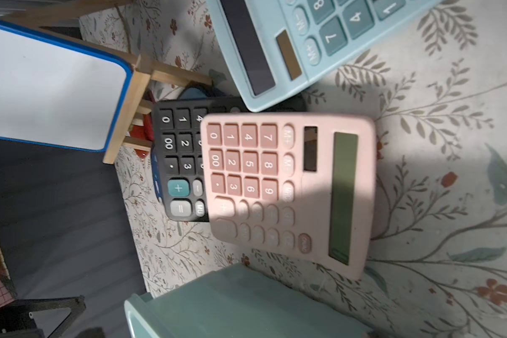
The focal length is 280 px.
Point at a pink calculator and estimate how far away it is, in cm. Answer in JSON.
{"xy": [279, 180], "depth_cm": 24.0}
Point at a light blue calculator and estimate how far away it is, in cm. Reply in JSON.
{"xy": [313, 2], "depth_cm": 18.7}
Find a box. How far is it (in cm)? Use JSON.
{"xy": [258, 329], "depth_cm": 24.7}
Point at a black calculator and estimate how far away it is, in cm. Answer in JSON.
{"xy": [179, 154], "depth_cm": 28.1}
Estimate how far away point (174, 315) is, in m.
0.267
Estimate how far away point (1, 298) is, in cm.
49.4
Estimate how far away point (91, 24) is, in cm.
56.0
